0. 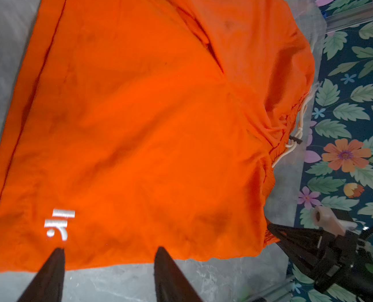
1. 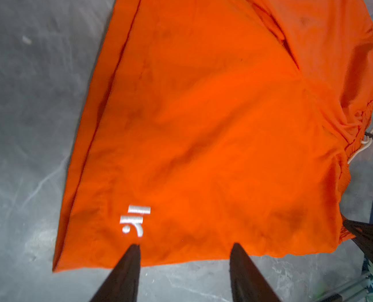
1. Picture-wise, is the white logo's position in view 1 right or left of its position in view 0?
Right
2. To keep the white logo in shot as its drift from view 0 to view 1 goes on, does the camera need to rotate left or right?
Right
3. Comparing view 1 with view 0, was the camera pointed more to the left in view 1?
Yes
